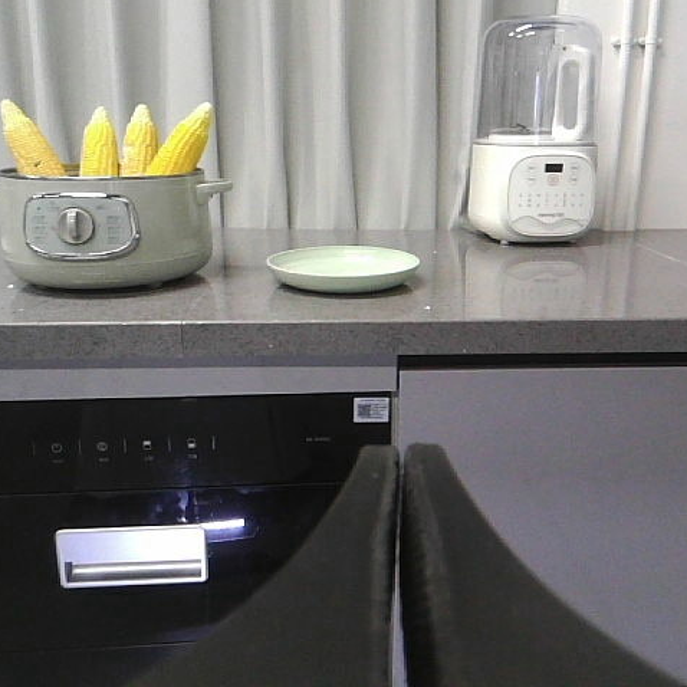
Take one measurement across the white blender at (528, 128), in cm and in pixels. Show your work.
Real size ≈ 21.0 cm
Edge pixels: (477, 126), (592, 132)
Size in pixels = sqrt((592 - 477)^2 + (132 - 126)^2) = 115 px
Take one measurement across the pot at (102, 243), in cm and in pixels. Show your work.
Real size ≈ 12.4 cm
Edge pixels: (102, 288), (103, 177)
Size in pixels = sqrt((103 - 102)^2 + (288 - 177)^2) = 111 px
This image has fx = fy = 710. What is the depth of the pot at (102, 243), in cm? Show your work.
Distance from the camera = focal length * real size / size in pixels = 710 * 12.4 / 111 = 79.3 cm
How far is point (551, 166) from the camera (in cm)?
115.1
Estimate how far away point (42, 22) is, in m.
1.201
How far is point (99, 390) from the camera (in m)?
0.759
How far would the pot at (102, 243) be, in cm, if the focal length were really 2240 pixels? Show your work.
Distance from the camera = focal length * real size / size in pixels = 2240 * 12.4 / 111 = 250.2 cm
